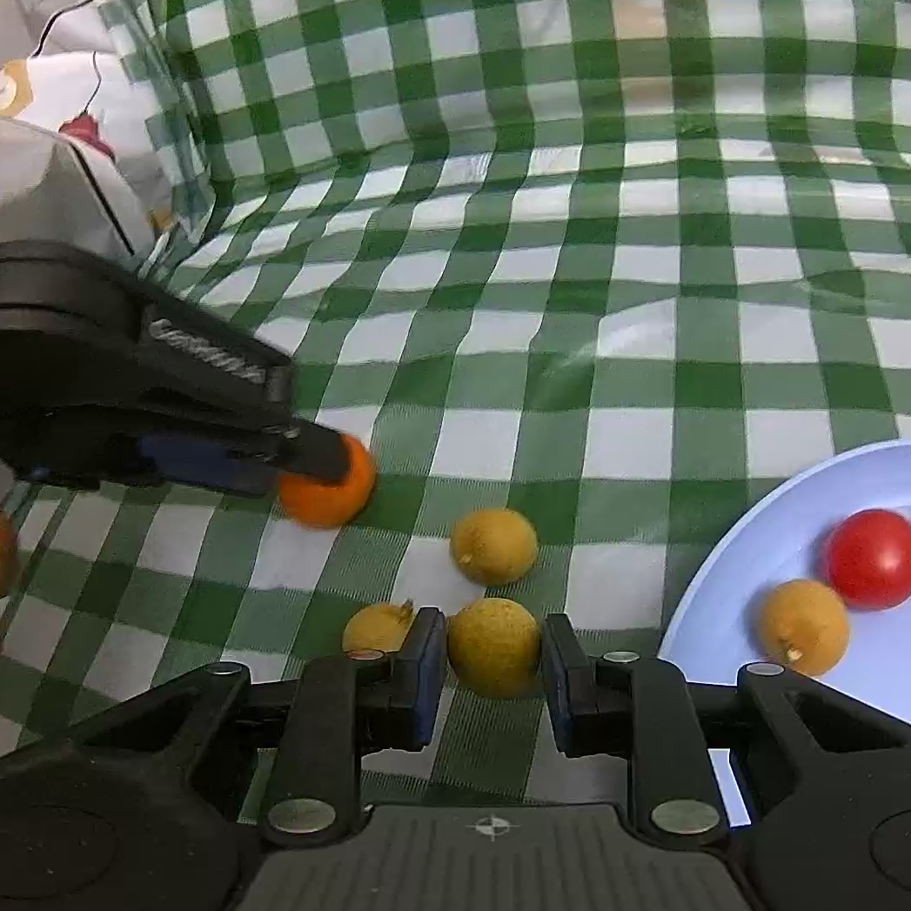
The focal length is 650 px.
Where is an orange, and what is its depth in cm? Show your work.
Location: (318, 505)
Endpoints: (288, 515), (373, 461)
Size in pixels = √((373 - 288)² + (515 - 461)²) = 101 px
Physical size ≈ 3.8 cm
Depth = focal length × physical size / size in pixels = 650 × 3.8 / 101 = 24.5 cm
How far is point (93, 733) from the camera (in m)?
0.067
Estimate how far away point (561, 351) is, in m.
0.271
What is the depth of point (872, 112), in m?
0.325
